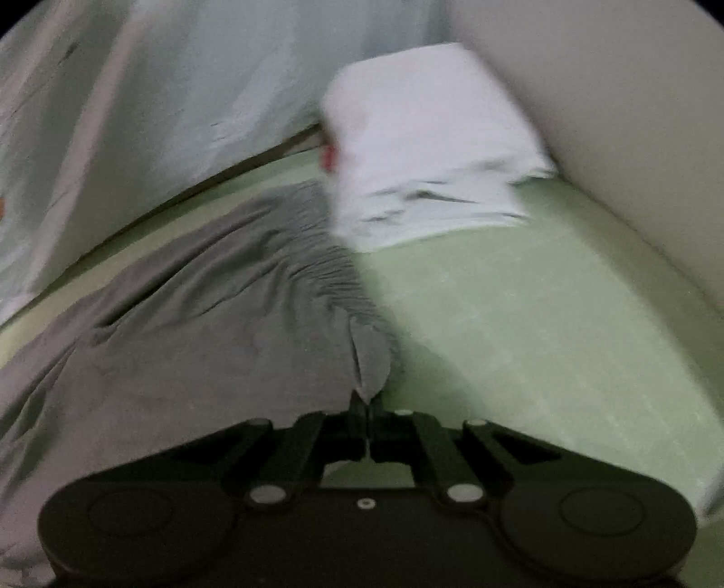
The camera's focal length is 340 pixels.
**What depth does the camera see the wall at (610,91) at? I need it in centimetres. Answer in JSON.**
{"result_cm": 22.1}

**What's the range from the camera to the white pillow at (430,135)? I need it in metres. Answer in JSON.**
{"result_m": 0.259}

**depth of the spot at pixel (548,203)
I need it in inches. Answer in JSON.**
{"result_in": 11.7}

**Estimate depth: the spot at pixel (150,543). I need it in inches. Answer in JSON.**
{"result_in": 1.4}

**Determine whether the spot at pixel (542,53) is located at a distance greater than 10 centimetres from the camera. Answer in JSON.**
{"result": true}

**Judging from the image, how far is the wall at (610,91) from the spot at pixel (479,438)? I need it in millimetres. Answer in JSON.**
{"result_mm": 372}

